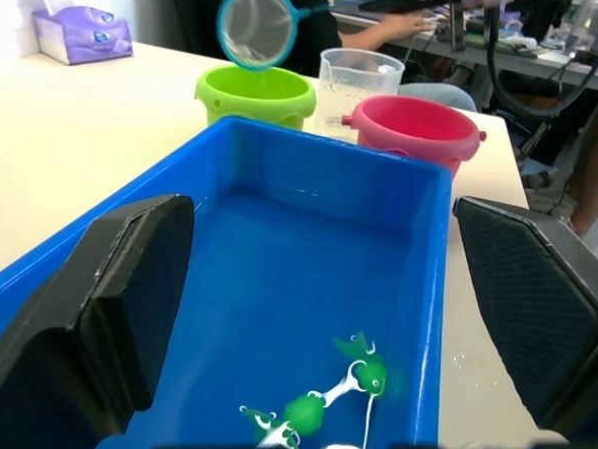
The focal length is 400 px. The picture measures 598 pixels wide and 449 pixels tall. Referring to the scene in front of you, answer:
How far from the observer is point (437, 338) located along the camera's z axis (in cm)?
18.6

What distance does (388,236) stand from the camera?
1.140 feet

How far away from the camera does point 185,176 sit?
0.305 metres

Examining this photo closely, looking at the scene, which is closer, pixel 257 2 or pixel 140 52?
pixel 257 2

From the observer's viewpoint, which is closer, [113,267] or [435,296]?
[113,267]

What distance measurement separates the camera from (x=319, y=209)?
365 mm

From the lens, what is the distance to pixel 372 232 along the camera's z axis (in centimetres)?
35.2

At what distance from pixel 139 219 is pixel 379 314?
0.224 metres

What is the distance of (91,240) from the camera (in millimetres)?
67

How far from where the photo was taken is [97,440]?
0.215 ft

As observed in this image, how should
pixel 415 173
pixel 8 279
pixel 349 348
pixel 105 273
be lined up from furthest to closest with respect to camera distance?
pixel 415 173 > pixel 349 348 > pixel 8 279 > pixel 105 273

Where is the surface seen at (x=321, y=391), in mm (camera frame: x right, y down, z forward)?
(12, 92, 219)

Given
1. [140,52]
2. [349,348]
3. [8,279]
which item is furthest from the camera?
[140,52]

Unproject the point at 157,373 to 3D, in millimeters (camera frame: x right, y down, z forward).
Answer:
(-26, 27, 73)

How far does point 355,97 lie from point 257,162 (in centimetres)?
18.0

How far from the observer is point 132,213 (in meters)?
0.074

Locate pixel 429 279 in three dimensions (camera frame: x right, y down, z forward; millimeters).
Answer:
(70, 30, 213)

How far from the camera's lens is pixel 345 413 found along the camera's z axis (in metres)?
0.210

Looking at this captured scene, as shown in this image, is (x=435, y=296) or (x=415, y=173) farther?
(x=415, y=173)

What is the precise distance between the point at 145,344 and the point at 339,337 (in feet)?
0.650

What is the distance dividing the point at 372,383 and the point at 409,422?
0.066 m

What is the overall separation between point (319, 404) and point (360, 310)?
0.081 meters
